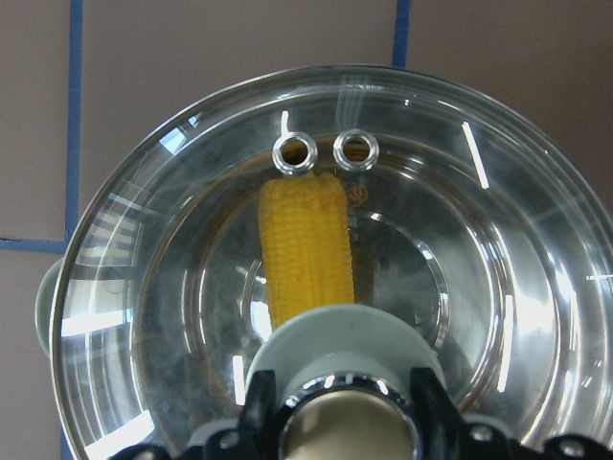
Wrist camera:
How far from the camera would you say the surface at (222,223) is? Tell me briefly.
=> It's roughly 24.7 cm from the lens.
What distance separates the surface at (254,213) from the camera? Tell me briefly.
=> It's about 25.3 cm away.
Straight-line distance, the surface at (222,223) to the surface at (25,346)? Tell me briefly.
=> I get 23.4 cm.
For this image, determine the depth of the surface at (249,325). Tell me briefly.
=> The depth is 29.1 cm.
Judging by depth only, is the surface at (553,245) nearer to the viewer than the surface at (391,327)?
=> No.
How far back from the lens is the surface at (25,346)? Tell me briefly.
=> Maybe 35.6 cm.
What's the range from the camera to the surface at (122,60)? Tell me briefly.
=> The depth is 33.2 cm.
